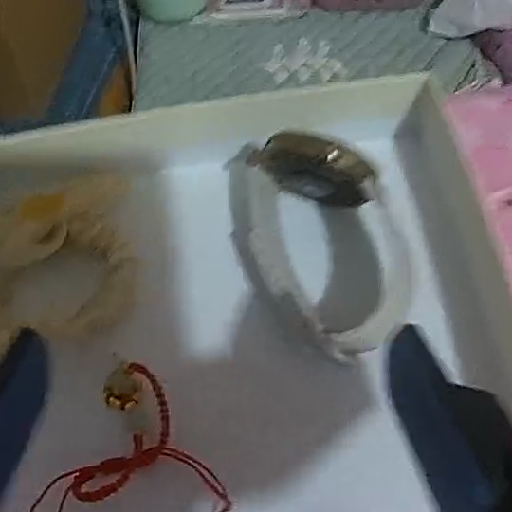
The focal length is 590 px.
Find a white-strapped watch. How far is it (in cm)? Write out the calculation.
Location: (320, 165)
Edge pixels: (276, 135), (364, 352)
Apparent span = sqrt((364 - 276)^2 + (352 - 135)^2) = 234 px
Actual span: about 7.8 cm
Depth = focal length * actual span / apparent span = 590 * 7.8 / 234 = 19.7 cm
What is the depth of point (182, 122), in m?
0.227
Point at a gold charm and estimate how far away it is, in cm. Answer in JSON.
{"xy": [122, 393], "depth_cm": 18.5}
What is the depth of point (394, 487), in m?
0.154
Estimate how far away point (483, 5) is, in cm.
63.8
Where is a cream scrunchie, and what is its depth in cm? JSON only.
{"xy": [107, 274], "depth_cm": 20.9}
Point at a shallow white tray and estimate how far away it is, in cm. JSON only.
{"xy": [477, 218], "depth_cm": 17.6}
